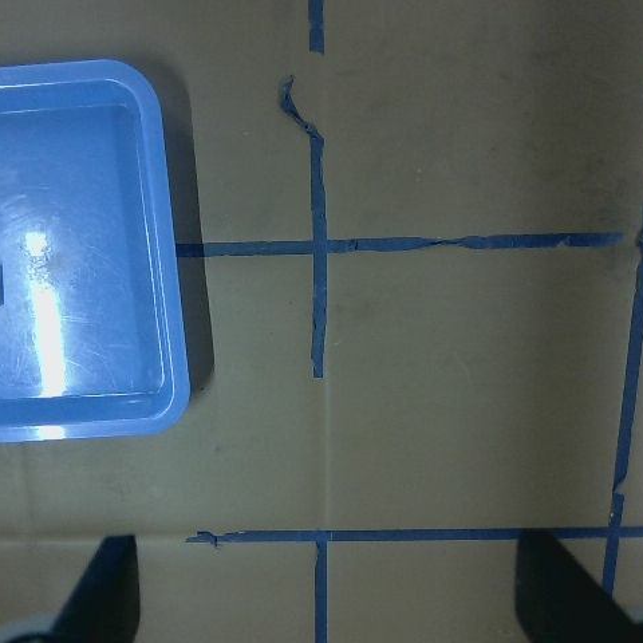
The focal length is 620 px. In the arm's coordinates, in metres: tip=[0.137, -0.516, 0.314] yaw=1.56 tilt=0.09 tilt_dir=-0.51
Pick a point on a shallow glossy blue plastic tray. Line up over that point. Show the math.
Shallow glossy blue plastic tray: pixel (26, 173)
Going straight down, the gripper lands at: (311, 328)
Offset right in the picture: about -0.208 m
Offset up in the picture: about 0.117 m
Picture right, in the arm's axes = (cos(yaw), sin(yaw)) = (cos(1.56), sin(1.56)) = (0.011, 1.000)
Picture up, in the arm's axes = (-sin(yaw), cos(yaw)) = (-1.000, 0.011)
Move = offset right * picture right + offset up * picture up = -0.208 * (0.011, 1.000) + 0.117 * (-1.000, 0.011) = (-0.119, -0.207) m
Target = tip + move = (0.137, -0.516) + (-0.119, -0.207) = (0.018, -0.723) m
Length of the move = sqrt((-0.119)^2 + (-0.207)^2) = 0.239 m
Already lined up (within 0.02 m)? 0.239 >= 0.02, so no
